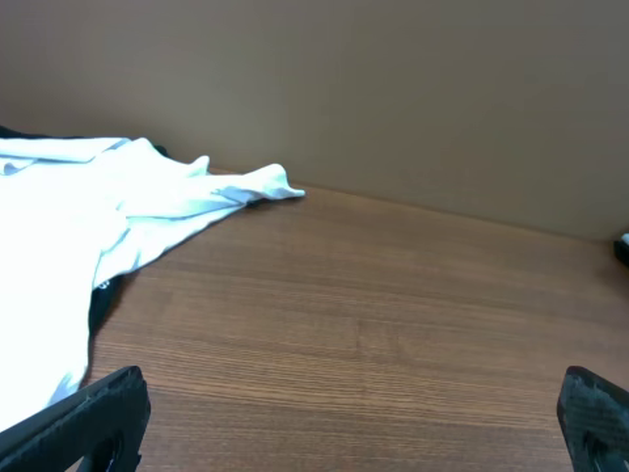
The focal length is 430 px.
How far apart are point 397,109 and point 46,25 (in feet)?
1.395

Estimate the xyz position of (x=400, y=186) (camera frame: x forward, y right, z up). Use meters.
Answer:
(0.622, 0.128, 0.073)

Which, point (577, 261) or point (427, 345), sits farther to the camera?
point (577, 261)

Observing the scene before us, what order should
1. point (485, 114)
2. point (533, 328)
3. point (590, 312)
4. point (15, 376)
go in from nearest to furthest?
1. point (15, 376)
2. point (533, 328)
3. point (590, 312)
4. point (485, 114)

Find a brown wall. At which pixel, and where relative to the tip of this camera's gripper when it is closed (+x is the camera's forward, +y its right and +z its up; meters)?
[463, 106], offset (0.458, 0.191, 0.207)

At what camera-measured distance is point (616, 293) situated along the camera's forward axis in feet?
1.751

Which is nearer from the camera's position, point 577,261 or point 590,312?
point 590,312

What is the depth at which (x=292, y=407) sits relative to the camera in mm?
297

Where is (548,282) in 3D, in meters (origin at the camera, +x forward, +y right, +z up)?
(0.521, 0.303, -0.060)

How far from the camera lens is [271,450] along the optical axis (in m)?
0.267

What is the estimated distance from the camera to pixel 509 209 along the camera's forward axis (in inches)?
25.18

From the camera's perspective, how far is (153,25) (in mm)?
514

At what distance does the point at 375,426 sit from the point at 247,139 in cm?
41.6

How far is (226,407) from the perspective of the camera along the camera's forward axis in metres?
0.288

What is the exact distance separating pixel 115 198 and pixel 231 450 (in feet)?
0.977

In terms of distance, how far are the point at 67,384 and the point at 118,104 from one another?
40.0 centimetres

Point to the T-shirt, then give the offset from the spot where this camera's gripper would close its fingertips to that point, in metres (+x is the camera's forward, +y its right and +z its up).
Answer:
[16,249], offset (0.269, -0.246, 0.023)

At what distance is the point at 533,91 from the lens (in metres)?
0.538

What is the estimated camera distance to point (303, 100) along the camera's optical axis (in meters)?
0.556
